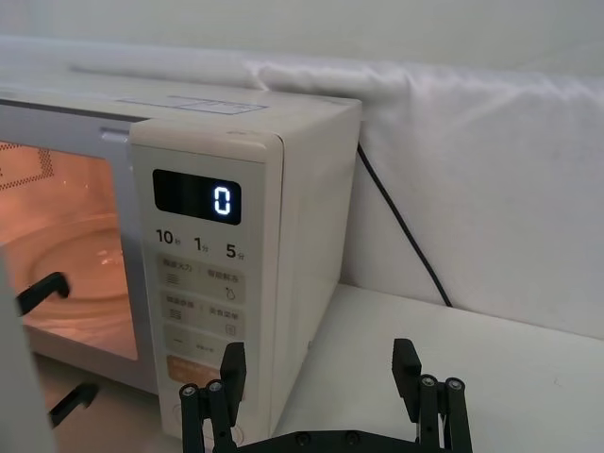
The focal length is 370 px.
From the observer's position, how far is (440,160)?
16.95 inches

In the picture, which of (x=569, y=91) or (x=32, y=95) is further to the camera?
(x=569, y=91)

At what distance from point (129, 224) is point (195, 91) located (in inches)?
8.24

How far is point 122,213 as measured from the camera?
8.58 inches

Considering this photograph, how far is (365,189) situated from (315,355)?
213mm

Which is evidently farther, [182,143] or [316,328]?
[316,328]

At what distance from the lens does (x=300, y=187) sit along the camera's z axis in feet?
0.77

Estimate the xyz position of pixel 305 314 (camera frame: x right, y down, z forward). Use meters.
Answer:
(0.000, 0.072, 0.327)

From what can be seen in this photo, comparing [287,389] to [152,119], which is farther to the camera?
[287,389]

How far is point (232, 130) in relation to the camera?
0.19 metres

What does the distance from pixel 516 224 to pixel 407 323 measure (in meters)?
0.18

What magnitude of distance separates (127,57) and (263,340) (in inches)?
17.97

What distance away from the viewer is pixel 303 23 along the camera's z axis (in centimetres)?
52.5

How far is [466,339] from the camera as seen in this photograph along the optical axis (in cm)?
44.6

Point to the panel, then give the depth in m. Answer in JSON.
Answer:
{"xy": [203, 274], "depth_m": 0.216}

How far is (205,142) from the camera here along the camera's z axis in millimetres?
185

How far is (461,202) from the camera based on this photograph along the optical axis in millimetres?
443

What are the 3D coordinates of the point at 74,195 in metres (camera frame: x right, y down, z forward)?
(-0.343, -0.055, 0.548)
